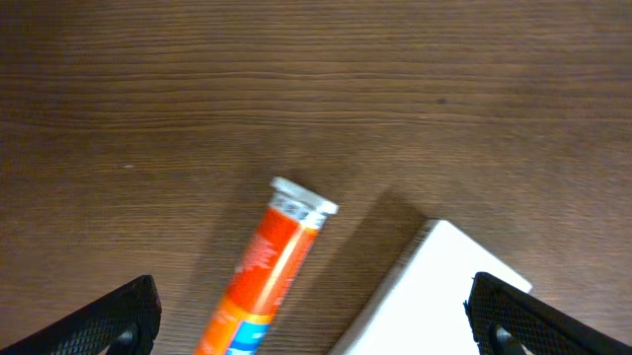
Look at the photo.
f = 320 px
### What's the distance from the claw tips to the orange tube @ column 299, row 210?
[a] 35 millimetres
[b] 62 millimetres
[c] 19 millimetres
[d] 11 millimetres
b

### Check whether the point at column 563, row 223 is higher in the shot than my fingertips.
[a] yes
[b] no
a

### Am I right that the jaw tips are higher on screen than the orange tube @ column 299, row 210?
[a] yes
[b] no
b

